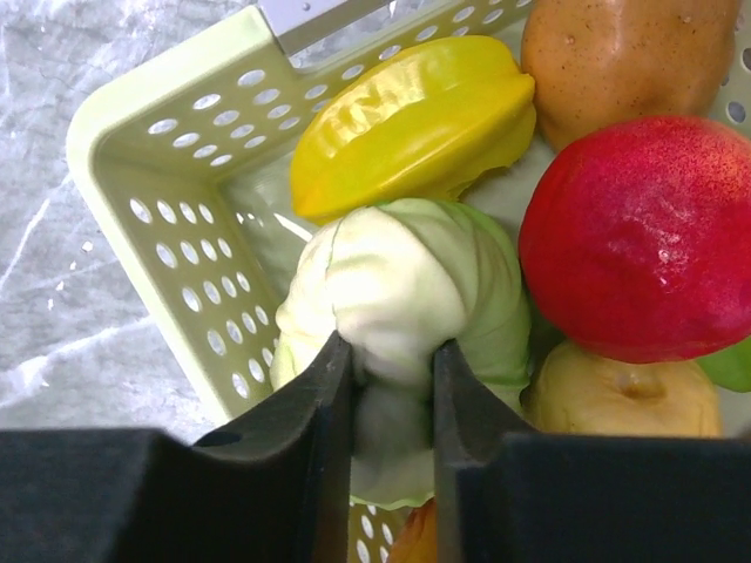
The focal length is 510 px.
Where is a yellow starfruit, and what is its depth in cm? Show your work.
Pixel: (427, 123)
Opposite edges: (297, 147), (531, 103)
Size in the image = √((531 − 297)² + (147 − 103)²) = 238 px
Physical size ≈ 8.2 cm
Distance = focal length × physical size / size in the image = 510 × 8.2 / 238 = 17.6 cm
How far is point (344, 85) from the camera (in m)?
0.180
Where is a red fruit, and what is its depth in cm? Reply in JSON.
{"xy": [658, 229], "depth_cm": 12.5}
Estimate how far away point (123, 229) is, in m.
0.136
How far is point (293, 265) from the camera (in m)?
0.217
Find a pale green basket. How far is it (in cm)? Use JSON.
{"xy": [185, 131], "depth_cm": 15.4}
